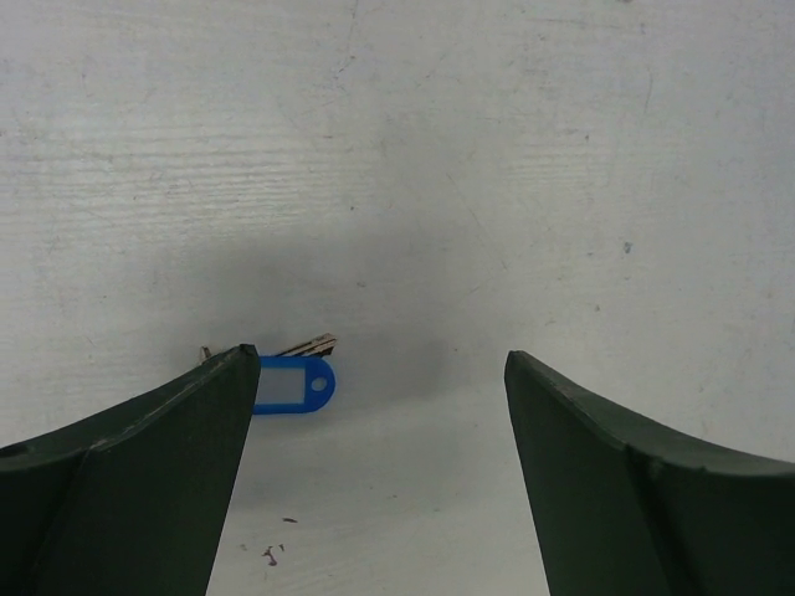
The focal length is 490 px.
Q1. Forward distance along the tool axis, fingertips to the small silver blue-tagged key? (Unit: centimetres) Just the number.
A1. 1.2

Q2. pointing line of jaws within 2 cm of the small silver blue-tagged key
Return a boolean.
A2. False

